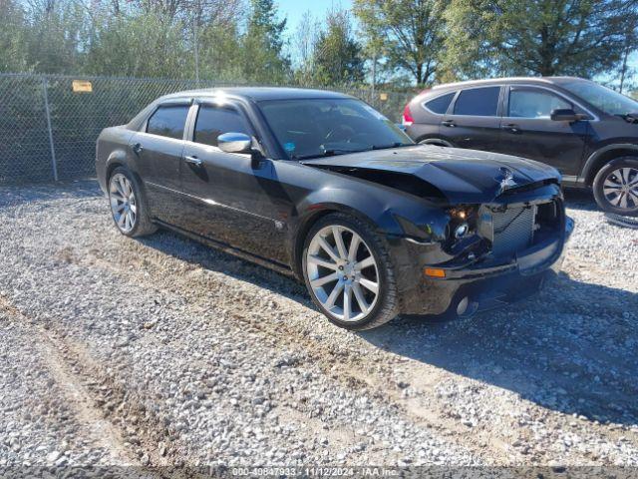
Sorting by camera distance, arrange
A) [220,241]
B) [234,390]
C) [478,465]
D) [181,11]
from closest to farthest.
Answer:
[478,465] → [234,390] → [220,241] → [181,11]

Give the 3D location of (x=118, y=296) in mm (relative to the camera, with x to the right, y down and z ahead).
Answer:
(-1599, 456, 4355)

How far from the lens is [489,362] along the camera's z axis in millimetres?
3270

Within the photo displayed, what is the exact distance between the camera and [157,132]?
5.42m

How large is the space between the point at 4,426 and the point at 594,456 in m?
2.80

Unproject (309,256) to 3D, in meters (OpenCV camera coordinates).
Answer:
(-0.07, 0.12, 3.81)

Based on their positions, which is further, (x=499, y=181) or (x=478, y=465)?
(x=499, y=181)

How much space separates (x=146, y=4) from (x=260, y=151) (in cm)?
2146

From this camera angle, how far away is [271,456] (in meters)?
2.46

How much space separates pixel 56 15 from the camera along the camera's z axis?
11.8 meters

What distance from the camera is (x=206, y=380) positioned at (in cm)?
307

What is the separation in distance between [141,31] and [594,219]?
10.7 meters

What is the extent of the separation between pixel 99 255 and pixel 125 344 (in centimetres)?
223

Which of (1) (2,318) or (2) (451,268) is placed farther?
(1) (2,318)

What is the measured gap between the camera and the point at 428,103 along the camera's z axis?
27.9 feet

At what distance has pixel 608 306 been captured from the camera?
4.07 meters

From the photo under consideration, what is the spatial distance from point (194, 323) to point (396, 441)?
5.89 ft

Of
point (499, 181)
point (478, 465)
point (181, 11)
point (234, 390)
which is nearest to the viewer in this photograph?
point (478, 465)

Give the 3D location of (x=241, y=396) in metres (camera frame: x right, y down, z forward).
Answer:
(-0.41, 0.84, 2.92)

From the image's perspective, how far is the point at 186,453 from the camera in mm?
2494

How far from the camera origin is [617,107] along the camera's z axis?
7109 mm

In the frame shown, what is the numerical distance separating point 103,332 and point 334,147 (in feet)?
7.14

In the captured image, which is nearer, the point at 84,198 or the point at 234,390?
the point at 234,390
